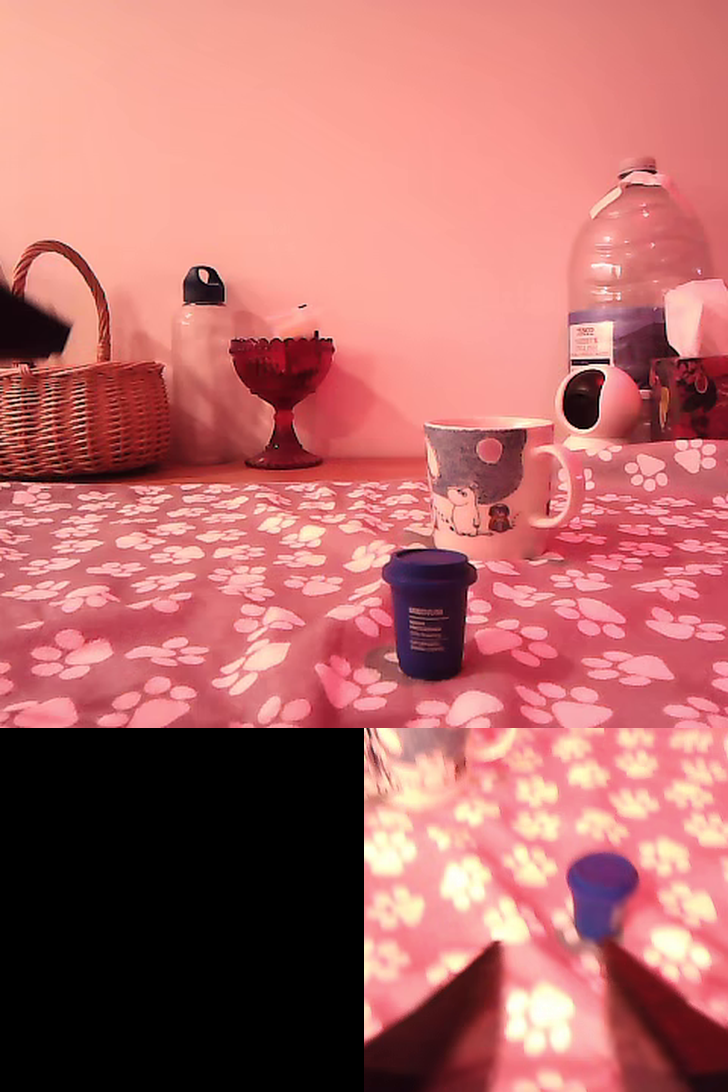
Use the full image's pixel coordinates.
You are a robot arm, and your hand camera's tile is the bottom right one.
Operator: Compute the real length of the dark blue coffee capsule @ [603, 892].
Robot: Roughly 4.3cm.
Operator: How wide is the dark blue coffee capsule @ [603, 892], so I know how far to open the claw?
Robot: Roughly 3.1cm.
